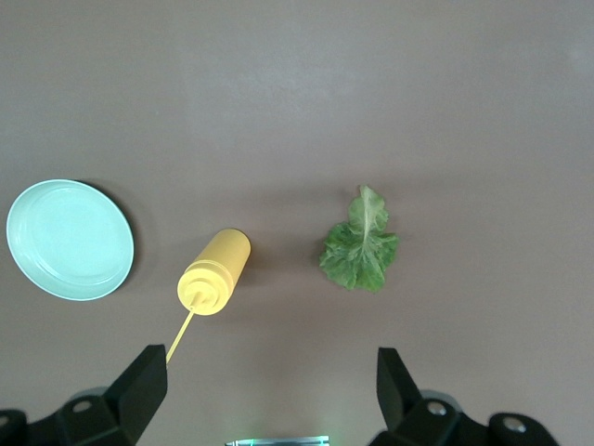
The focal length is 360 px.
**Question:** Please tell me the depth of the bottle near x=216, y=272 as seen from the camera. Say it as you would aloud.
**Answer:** forty-two centimetres

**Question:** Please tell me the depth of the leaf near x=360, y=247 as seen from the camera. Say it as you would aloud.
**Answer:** fifty-five centimetres

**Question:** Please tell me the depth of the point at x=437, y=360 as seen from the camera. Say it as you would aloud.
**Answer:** sixty-three centimetres

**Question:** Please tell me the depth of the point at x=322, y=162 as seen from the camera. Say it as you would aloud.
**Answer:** fifty-four centimetres

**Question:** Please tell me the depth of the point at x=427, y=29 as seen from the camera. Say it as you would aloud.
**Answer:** forty-nine centimetres

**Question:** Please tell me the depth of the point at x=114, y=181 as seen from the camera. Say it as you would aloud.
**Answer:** fifty-five centimetres

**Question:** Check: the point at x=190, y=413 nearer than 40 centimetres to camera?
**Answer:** no

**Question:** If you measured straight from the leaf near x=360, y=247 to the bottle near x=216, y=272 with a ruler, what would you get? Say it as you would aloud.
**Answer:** twenty-four centimetres

